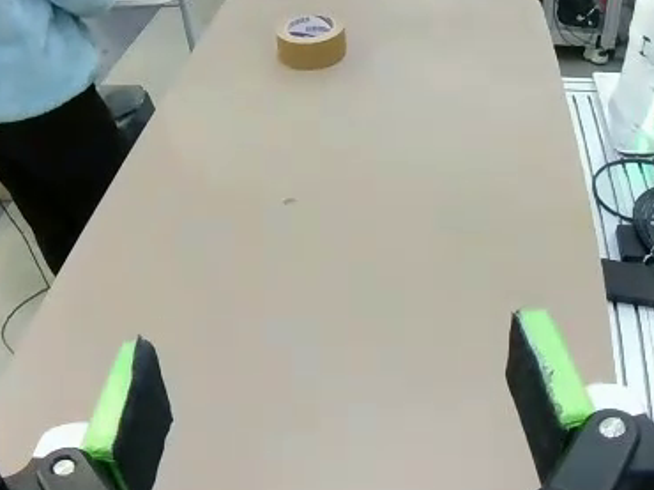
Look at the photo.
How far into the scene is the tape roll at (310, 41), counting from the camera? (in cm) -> I'd estimate 96.0 cm.
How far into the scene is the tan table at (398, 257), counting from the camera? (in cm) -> I'd estimate 67.0 cm.
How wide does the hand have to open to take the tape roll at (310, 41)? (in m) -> Something like 0.104 m.
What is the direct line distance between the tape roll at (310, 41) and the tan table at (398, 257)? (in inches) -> 16.2 in or so.
